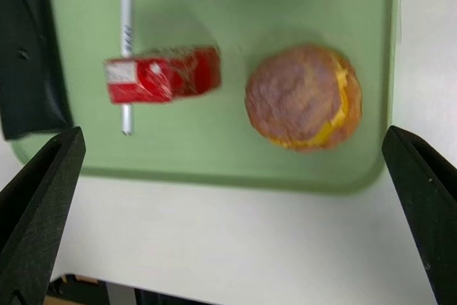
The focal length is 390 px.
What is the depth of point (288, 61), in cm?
24.4
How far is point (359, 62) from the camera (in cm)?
27.1
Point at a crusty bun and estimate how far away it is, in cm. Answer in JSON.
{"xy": [303, 88], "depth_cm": 23.7}
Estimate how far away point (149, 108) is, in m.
0.353
